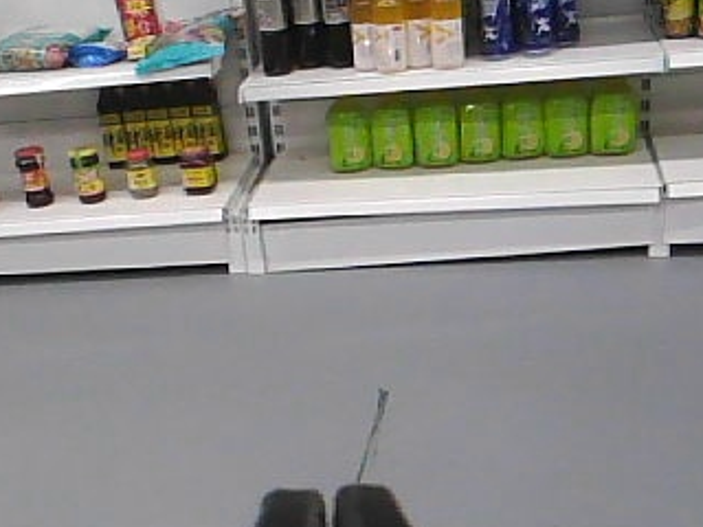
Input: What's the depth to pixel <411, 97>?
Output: 250.5 centimeters or so.
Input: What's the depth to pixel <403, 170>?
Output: 255.4 centimeters or so.
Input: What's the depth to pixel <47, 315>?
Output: 241.5 centimeters or so.
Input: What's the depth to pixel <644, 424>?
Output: 178.5 centimeters or so.
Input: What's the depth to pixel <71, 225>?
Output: 249.2 centimeters or so.
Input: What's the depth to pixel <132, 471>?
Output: 180.8 centimeters or so.
